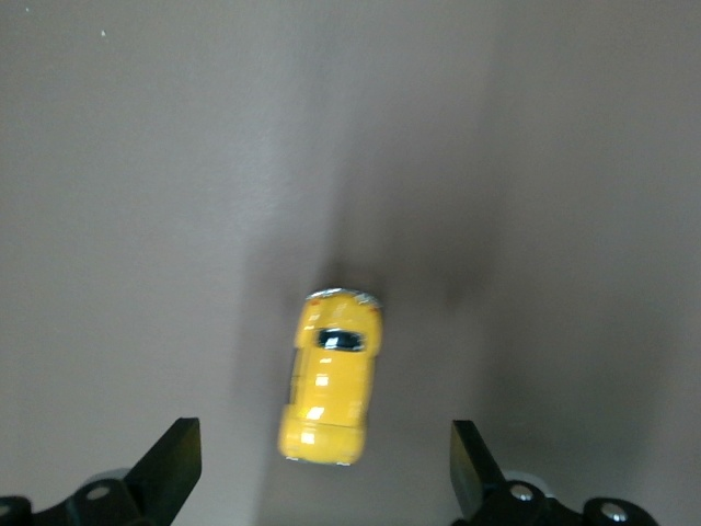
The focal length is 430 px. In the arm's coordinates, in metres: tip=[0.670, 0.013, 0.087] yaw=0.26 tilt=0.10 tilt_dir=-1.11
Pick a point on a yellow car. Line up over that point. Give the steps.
Yellow car: pixel (340, 331)
Where the gripper would land: (331, 374)
Gap right in the image ~ 0.006 m
Gap up in the image ~ 0.021 m
Image right, in the arm's axes = (cos(yaw), sin(yaw)) = (cos(0.26), sin(0.26)) = (0.966, 0.257)
Image up, in the arm's axes = (-sin(yaw), cos(yaw)) = (-0.257, 0.966)
Move = gap right * image right + gap up * image up = 0.006 * (0.966, 0.257) + 0.021 * (-0.257, 0.966) = (0.000, 0.022) m
Goal = tip + move = (0.670, 0.013) + (0.000, 0.022) = (0.670, 0.035) m
Length of the move = sqrt(0.000**2 + 0.022**2) = 0.022 m
Lined up to begin with (within 0.02 m)? 0.022 >= 0.02, so no
